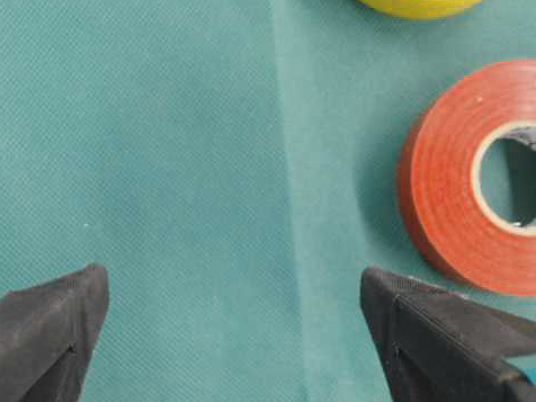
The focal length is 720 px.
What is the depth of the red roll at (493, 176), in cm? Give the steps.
True size ≈ 7.1 cm
Endpoints: (493, 64), (493, 291)
Apparent size = 291 - 64 = 227 px
Depth = focal length × true size / apparent size = 720 × 7.1 / 227 = 22.5 cm
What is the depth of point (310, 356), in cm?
23.6
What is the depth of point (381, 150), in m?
0.240
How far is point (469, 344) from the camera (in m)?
0.109
